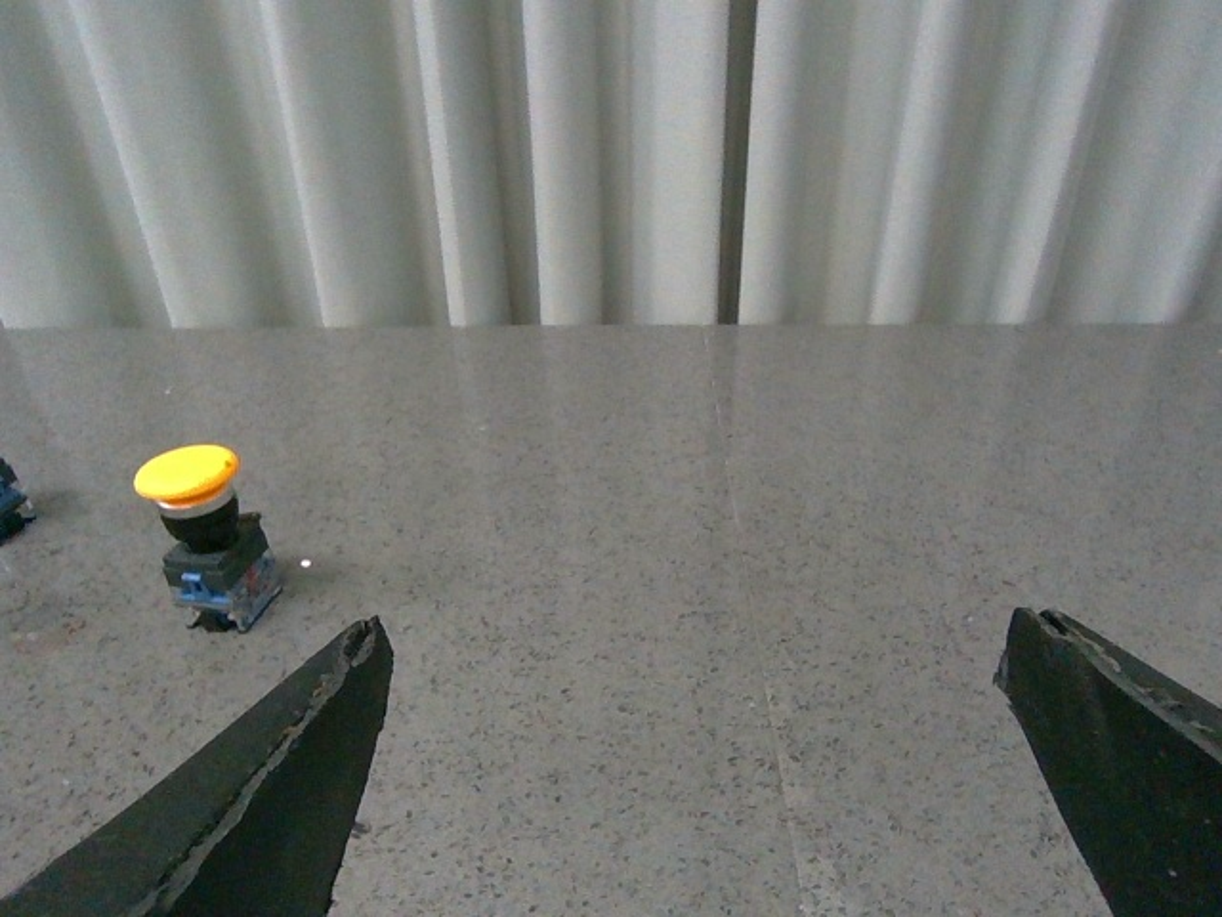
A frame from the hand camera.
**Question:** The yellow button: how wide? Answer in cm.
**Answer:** approximately 3.8 cm

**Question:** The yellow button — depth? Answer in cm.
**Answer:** approximately 30.0 cm

